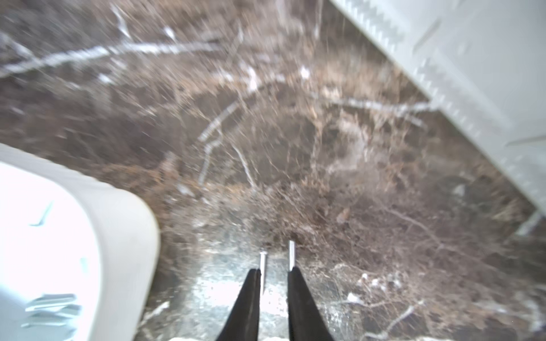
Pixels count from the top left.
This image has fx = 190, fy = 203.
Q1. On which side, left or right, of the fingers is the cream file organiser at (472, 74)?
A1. right

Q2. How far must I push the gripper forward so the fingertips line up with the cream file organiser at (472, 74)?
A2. 6.0 cm

